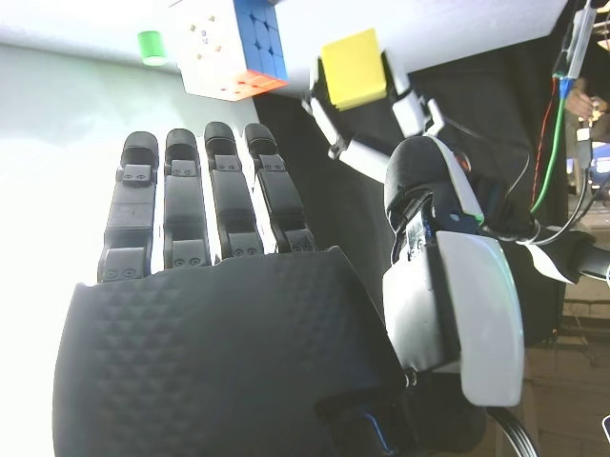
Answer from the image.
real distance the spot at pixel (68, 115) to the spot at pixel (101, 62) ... 4 in.
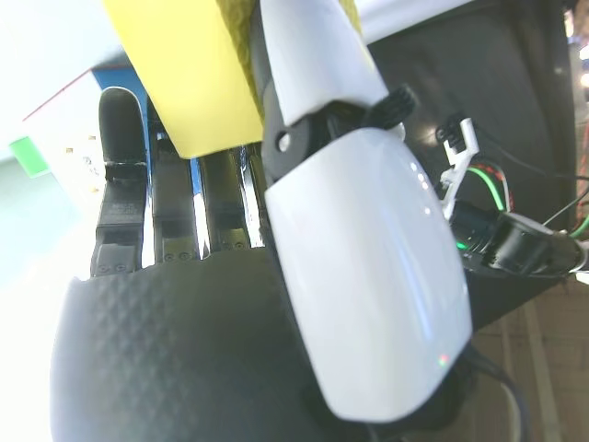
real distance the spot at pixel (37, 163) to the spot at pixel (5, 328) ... 8 in.
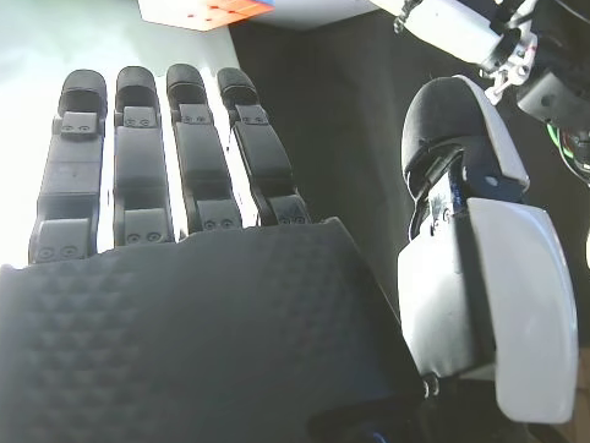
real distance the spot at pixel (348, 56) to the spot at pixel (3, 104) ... 27 in.
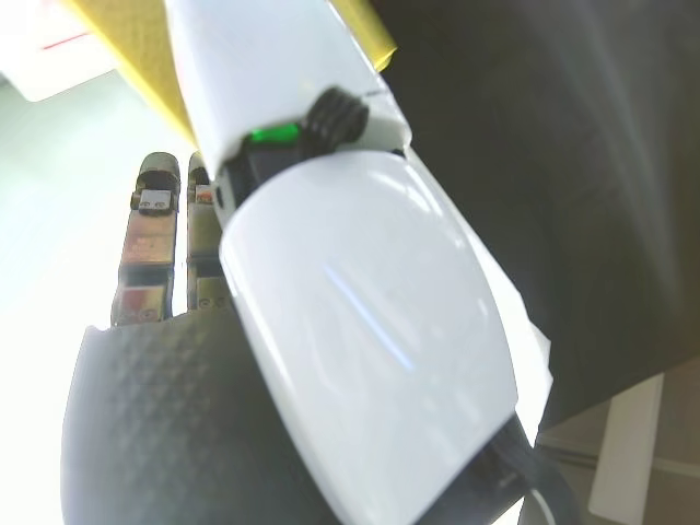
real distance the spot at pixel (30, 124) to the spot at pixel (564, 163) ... 26 in.
